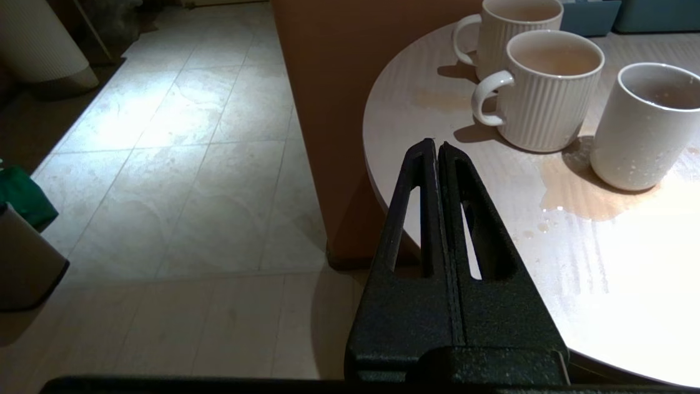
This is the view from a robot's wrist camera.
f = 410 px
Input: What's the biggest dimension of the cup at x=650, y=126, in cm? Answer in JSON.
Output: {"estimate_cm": 12.1}
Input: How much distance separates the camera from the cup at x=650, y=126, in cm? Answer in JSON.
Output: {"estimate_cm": 33.6}
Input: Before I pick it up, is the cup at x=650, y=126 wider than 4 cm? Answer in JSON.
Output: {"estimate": true}
